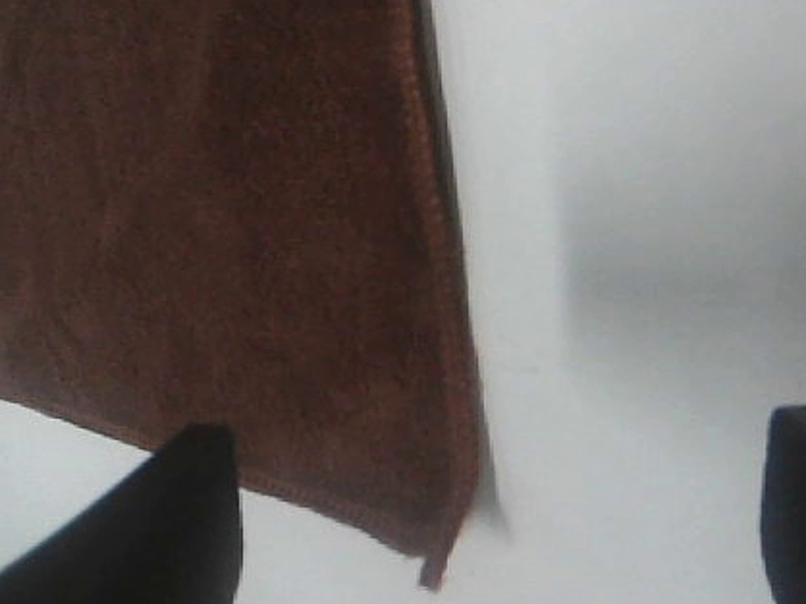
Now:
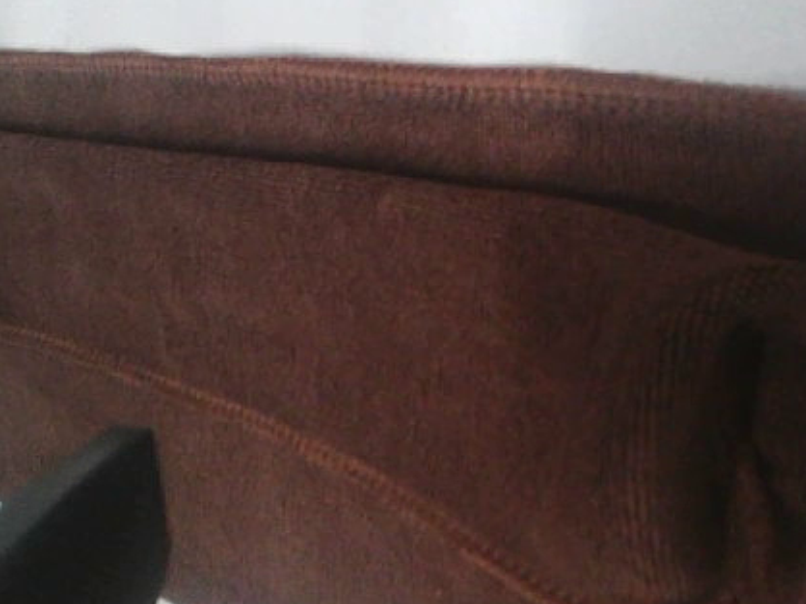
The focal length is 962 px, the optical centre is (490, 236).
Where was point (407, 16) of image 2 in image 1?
out of view
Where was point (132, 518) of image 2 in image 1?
on the gripper
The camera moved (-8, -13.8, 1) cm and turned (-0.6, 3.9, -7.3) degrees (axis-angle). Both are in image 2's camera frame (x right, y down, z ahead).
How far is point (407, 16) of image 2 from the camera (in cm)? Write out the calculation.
In image 1: out of view, so can't triangulate
Depth ≈ 18.6 cm
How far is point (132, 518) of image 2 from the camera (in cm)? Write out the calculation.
In image 1: it moves with the camera, so can't triangulate
Depth ≈ 11.0 cm
